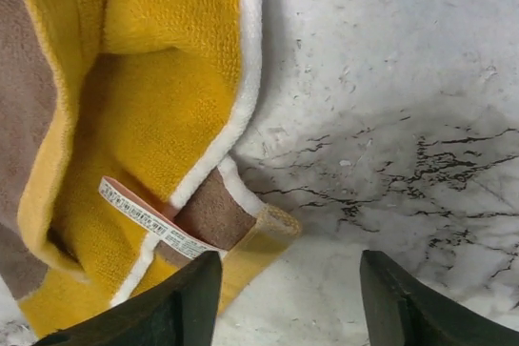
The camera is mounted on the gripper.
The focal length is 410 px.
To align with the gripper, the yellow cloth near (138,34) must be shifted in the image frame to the right.
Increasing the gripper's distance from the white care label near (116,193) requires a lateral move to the right.
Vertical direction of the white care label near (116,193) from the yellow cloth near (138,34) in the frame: down
